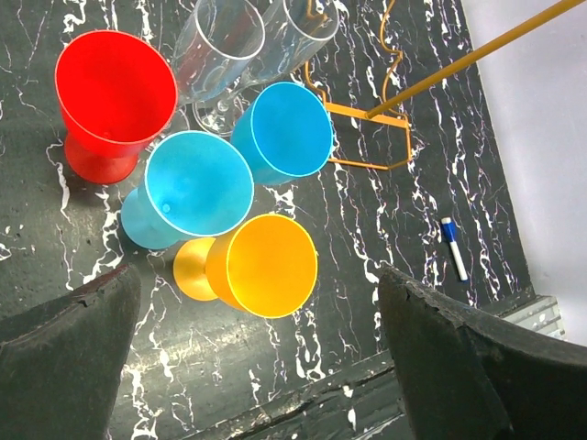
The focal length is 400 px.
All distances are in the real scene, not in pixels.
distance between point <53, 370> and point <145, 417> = 37.6 cm
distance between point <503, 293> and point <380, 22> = 52.3 cm
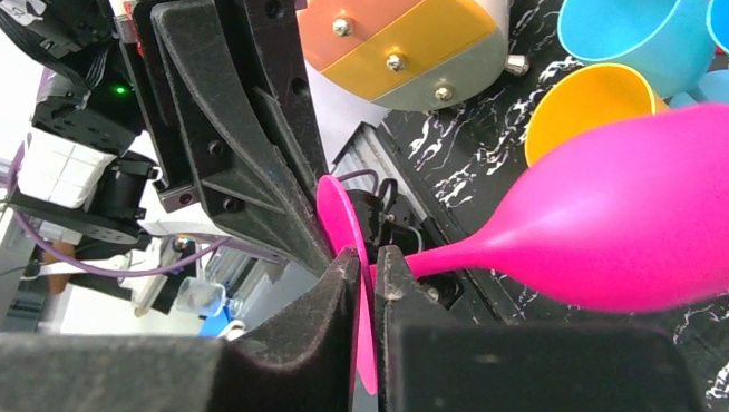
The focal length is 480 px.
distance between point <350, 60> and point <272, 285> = 50.3 cm
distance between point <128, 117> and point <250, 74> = 14.6 cm
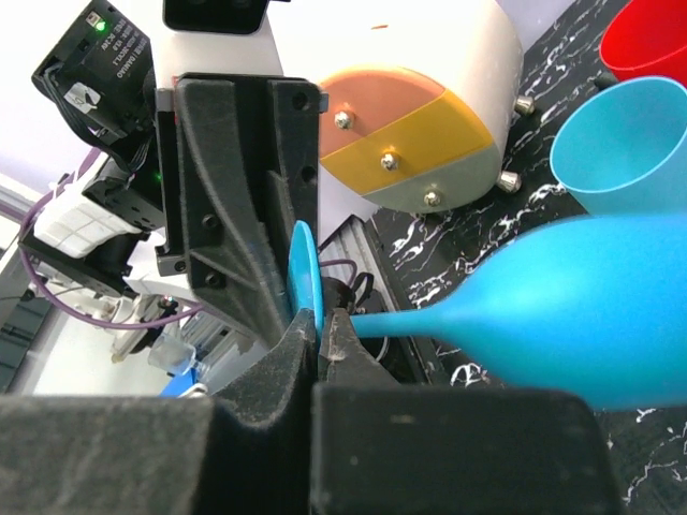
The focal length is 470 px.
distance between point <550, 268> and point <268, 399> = 11.7 cm
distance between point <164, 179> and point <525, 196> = 44.3 cm
